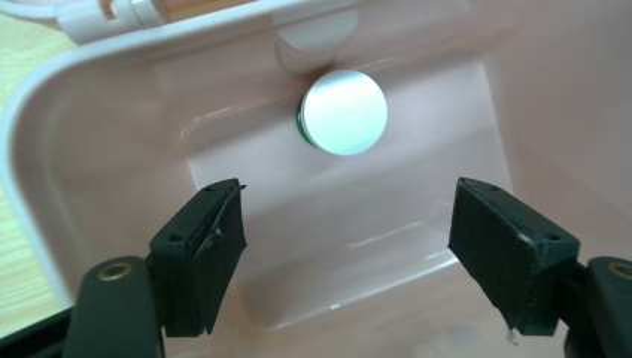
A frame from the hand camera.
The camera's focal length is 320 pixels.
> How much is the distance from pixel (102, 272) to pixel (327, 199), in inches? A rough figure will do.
Around 6 inches, point to point.
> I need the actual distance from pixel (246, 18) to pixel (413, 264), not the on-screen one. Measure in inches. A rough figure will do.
The distance is about 8 inches.
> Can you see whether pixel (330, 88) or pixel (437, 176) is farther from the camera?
Pixel (437, 176) is further away.
